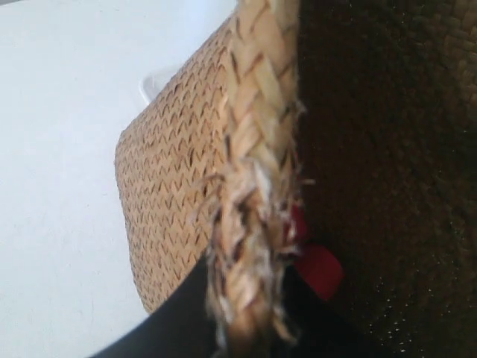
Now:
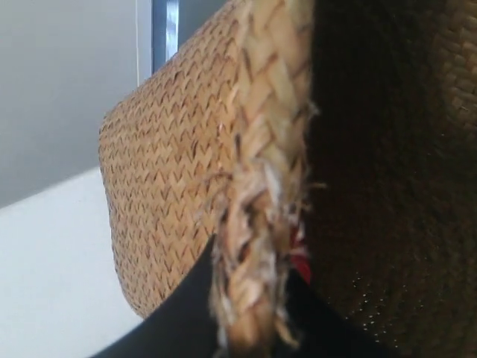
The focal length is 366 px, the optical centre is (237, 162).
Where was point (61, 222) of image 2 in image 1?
[69, 52]
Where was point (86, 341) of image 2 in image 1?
[96, 182]
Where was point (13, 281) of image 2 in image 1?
[13, 107]
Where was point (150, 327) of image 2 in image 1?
on the gripper
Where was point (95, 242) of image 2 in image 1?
[108, 81]
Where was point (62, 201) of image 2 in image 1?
[71, 29]
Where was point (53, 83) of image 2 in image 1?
out of view
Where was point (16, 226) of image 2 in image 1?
[17, 48]
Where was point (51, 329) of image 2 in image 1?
[57, 164]
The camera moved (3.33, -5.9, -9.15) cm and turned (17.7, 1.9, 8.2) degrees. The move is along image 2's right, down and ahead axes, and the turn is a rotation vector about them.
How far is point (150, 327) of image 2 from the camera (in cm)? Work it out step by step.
Match in image 1: it moves with the camera, so can't triangulate
Depth by eye ≈ 6.8 cm
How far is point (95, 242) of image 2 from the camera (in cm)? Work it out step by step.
Match in image 1: (108, 81)
Lens distortion: small
Corrected for the turn = (108, 81) rotated by (-17.7, -1.9, -8.2) degrees = (94, 215)
Disparity in y = 215 - 242 = -27 px
Pixels from centre = 215 - 162 = 53 px
Depth = (focal length × move down - pixels from centre × move ahead) / disparity = (366 × (-5.9) - 53 × (-9.15)) / (-27) = (-2159.4 - (-484.95)) / (-27) = -1674.45 / (-27) = 62.0 cm
